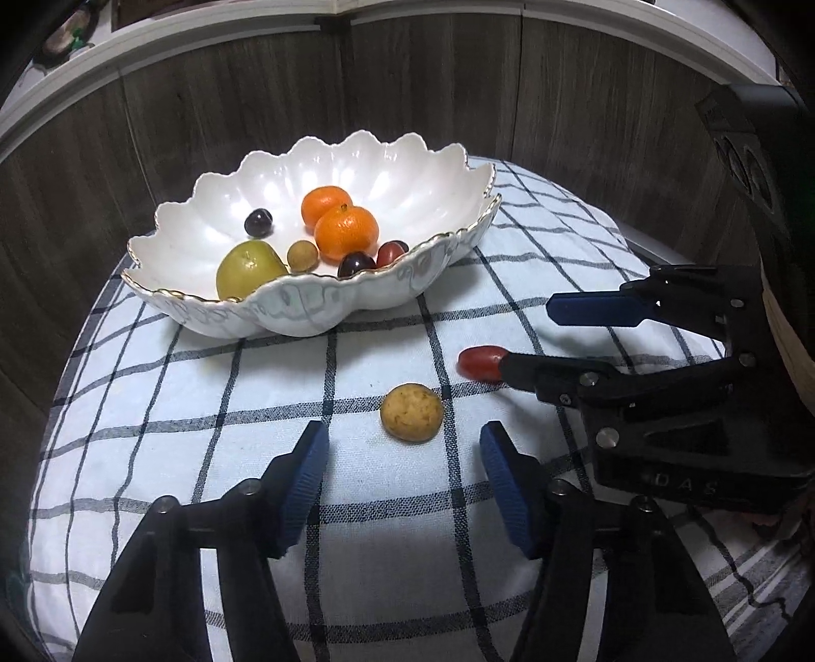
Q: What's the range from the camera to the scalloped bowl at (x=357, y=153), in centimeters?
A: 28.6
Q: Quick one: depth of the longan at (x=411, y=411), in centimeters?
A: 12.8
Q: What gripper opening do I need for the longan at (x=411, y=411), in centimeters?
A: 2.7
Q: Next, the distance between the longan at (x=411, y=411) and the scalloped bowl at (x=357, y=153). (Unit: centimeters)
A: 28.7
